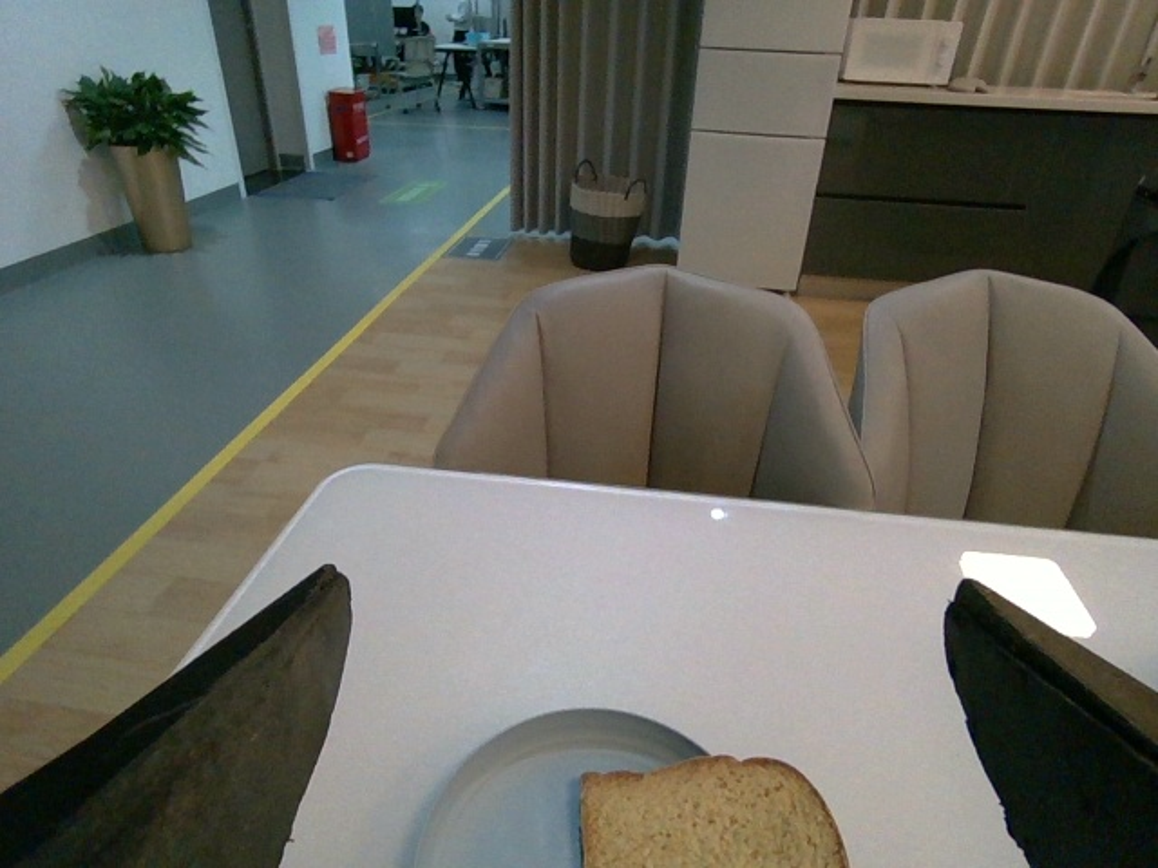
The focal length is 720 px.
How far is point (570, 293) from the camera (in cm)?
81.8
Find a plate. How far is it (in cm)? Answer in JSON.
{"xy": [505, 796], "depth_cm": 45.5}
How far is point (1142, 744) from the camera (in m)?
0.07
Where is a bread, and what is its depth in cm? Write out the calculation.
Pixel: (713, 818)
Endpoints: (579, 811), (829, 811)
Size in the image = 829 − 579 = 250 px
True size ≈ 14.4 cm
Distance from the camera = focal length × true size / size in the image = 720 × 14.4 / 250 = 41.5 cm
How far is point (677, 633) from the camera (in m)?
0.59
